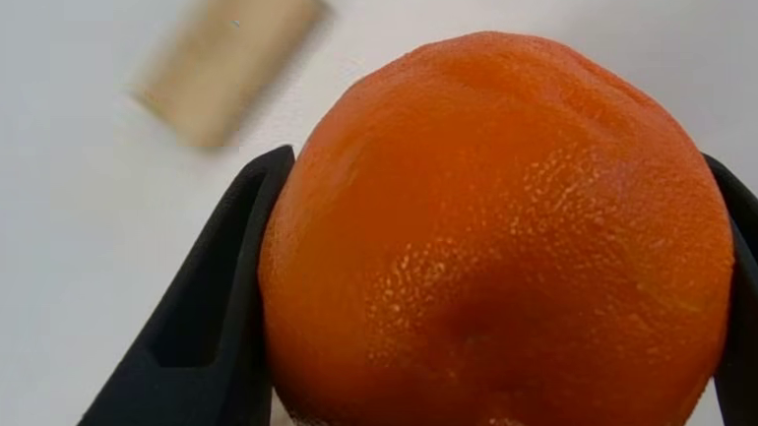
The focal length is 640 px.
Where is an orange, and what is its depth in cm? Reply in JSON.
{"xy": [500, 256], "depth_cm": 6.9}
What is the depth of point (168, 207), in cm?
21.6
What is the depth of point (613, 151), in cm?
7.4
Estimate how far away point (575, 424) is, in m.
0.073
